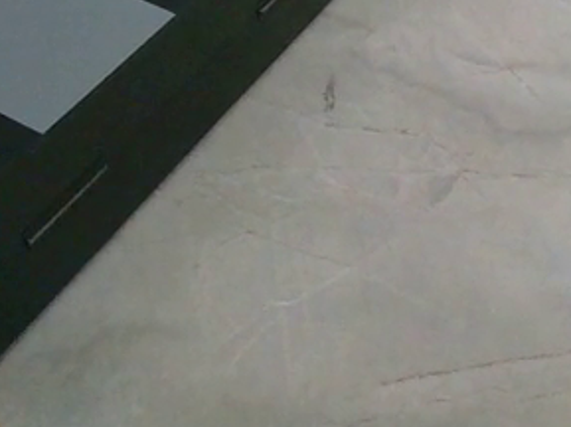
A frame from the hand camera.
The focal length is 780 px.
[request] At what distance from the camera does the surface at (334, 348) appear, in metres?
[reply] 0.165 m
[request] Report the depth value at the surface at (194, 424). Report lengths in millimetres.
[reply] 158 mm
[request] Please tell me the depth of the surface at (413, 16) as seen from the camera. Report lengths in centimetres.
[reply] 22.4 cm
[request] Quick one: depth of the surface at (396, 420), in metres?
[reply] 0.154 m
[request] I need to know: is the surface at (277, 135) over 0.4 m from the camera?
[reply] No
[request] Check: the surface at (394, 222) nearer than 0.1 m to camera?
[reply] No
